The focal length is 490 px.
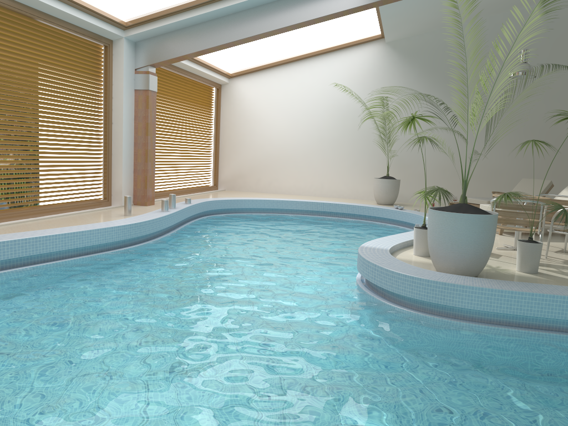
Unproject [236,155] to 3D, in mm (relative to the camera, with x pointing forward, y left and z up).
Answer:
(14142, 1379, 1651)

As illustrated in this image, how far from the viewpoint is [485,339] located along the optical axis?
12.7ft

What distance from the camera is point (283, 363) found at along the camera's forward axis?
3.25 metres

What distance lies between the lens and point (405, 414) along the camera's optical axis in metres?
2.68

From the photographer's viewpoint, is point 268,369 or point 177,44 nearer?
point 268,369

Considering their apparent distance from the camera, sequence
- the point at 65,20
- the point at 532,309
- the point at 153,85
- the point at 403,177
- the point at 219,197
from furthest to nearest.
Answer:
the point at 403,177
the point at 219,197
the point at 153,85
the point at 65,20
the point at 532,309

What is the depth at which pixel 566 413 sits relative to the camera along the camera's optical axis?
2.77 metres

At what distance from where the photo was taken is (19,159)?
1835 centimetres

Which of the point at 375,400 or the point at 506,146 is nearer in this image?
the point at 375,400

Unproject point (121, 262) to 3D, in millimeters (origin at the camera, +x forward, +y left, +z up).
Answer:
(5883, 1941, -587)

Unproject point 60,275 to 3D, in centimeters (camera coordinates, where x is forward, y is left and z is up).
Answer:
(513, 233, -66)

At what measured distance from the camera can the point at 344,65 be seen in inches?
517

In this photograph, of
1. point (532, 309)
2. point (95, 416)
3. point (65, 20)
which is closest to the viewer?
point (95, 416)

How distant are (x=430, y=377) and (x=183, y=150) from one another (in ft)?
34.1

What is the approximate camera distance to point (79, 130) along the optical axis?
28.2ft

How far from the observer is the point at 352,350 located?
3.52 metres

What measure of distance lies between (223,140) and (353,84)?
3.98m

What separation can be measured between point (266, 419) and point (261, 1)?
7.47 meters

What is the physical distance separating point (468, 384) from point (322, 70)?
11.3m

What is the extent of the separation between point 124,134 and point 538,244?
23.2 ft

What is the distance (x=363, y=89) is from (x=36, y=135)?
27.3ft

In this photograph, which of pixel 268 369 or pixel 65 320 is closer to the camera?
pixel 268 369

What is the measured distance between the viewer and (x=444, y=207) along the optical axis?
4977mm
